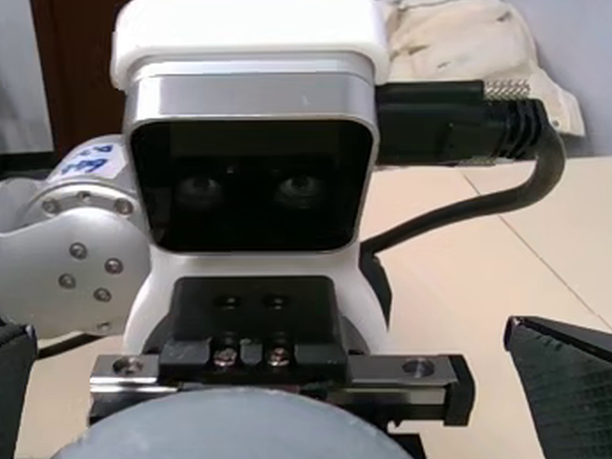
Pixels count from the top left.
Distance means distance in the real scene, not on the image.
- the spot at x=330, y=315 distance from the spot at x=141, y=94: 0.057 meters
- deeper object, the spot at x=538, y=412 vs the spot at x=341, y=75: the spot at x=341, y=75
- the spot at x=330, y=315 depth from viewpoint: 0.142 meters
